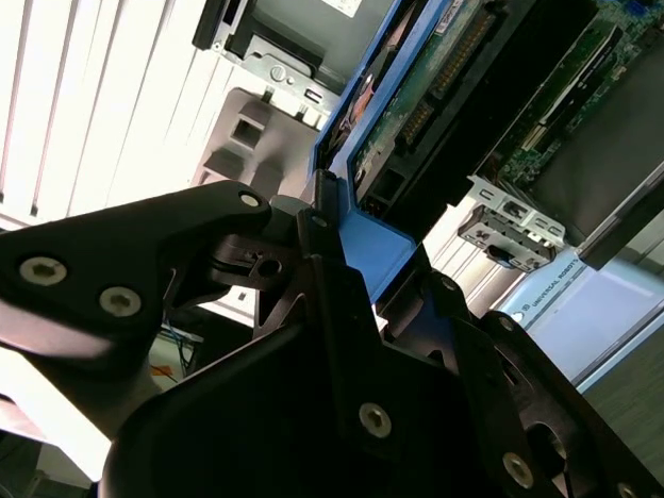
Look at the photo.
Operator: If I'm looking through this camera, how far away is pixel (110,210)? In centimetres, please. Just the number.
Robot: 8.4
Operator: I want to know how far pixel (621,76) is from the camera. In centimetres, please. Just the number.
Robot: 41.6
Operator: So how far is pixel (535,260) from pixel (212,36)? In centimetres, please. Just the number.
Robot: 33.1
